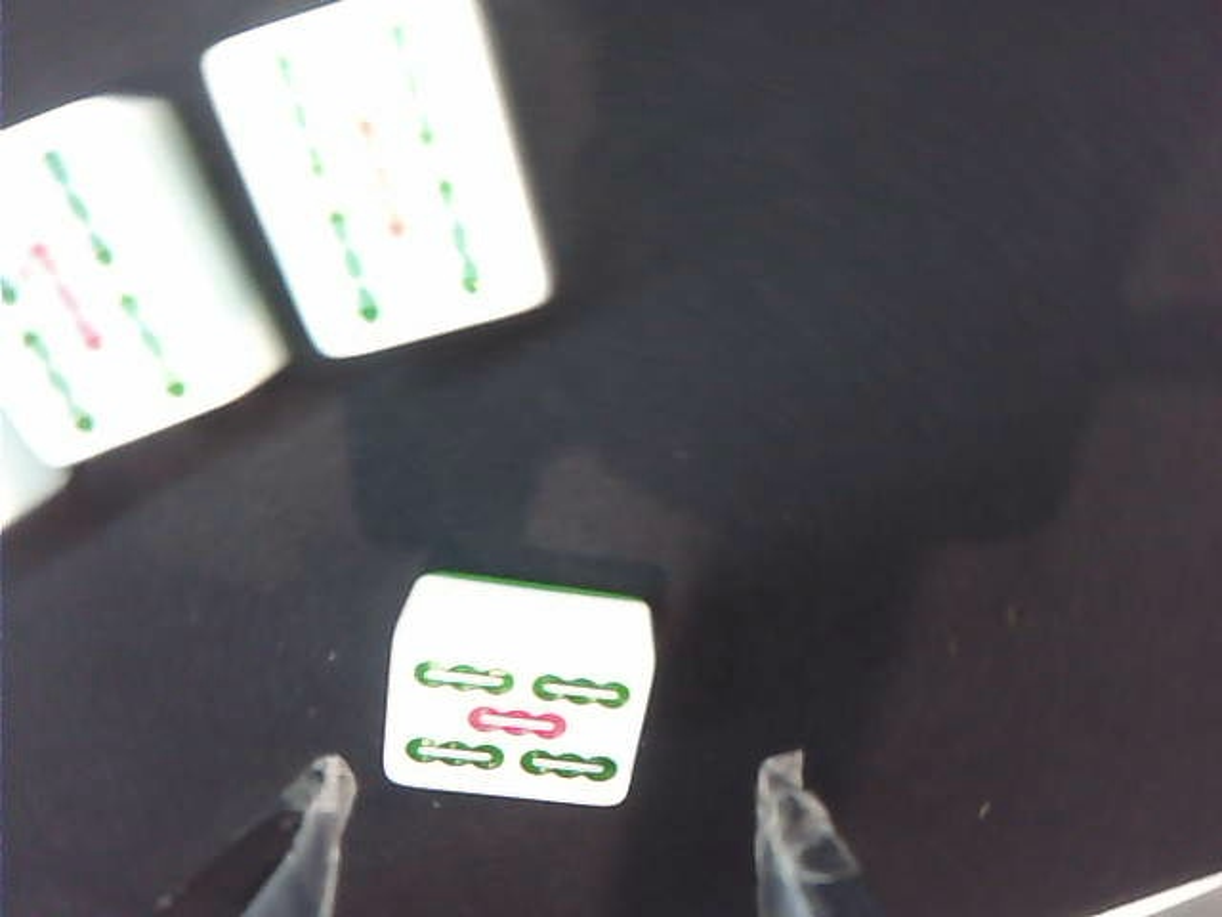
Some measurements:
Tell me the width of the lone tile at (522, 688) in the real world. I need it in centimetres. approx. 4.5 centimetres
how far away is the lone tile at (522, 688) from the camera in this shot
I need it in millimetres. approx. 148 millimetres
